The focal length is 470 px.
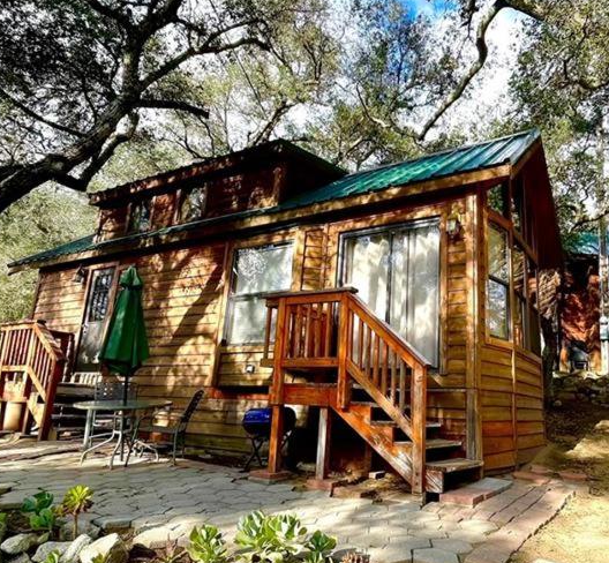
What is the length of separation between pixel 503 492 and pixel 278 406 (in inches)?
95.9

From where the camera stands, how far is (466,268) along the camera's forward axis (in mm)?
5782

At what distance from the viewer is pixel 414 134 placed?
16.1 metres

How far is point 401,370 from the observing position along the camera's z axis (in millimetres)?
4596

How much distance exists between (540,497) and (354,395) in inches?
83.9

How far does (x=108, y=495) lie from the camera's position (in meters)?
4.26

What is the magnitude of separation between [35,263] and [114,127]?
15.7 ft

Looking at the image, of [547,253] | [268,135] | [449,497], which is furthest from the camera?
[268,135]

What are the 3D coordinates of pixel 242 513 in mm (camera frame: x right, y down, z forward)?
(-516, 1913, 3767)

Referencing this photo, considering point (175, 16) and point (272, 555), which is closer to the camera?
point (272, 555)

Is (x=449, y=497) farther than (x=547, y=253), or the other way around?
(x=547, y=253)

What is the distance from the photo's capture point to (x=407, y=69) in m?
15.8

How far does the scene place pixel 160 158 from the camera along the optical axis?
19.6 meters

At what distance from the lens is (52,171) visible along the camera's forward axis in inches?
292

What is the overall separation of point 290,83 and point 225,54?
2.33m

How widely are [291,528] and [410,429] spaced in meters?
1.88

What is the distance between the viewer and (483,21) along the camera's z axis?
1306cm

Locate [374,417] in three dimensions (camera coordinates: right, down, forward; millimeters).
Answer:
(836, 1659, 5720)

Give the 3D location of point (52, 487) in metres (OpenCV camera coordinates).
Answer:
(-2.53, 2.06, 4.47)

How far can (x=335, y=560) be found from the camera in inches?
112

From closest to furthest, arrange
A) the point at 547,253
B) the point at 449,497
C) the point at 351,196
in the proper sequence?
the point at 449,497
the point at 351,196
the point at 547,253

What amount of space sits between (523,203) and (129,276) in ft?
21.3

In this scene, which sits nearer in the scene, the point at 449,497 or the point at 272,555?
the point at 272,555
